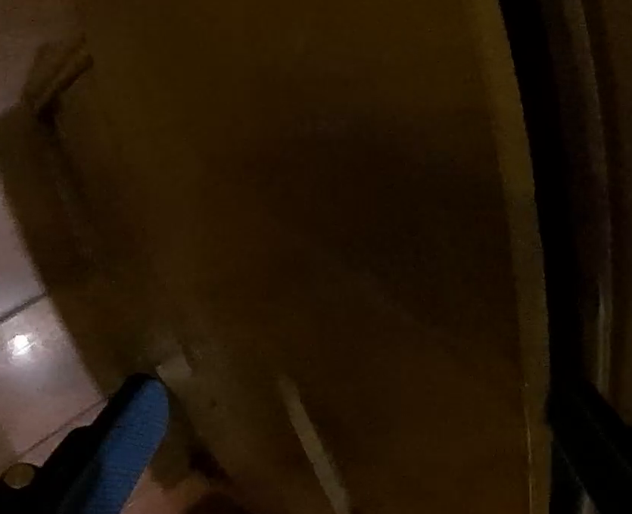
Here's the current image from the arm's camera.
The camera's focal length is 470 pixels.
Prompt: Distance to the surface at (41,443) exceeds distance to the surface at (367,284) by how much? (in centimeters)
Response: Something like 23.0cm.

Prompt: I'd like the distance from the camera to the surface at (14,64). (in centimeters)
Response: 31.3cm from the camera.

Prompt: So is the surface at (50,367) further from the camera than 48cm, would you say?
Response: No.

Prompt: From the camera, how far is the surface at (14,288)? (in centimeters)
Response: About 34.1cm from the camera.

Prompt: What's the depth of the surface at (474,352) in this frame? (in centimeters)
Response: Somewhere near 11.1cm.

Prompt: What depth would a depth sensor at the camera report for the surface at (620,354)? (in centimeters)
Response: 11.8cm or so.

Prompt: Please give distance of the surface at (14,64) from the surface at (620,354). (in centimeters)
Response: Close to 44.2cm.

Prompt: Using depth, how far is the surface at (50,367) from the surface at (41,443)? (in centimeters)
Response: I get 7.6cm.

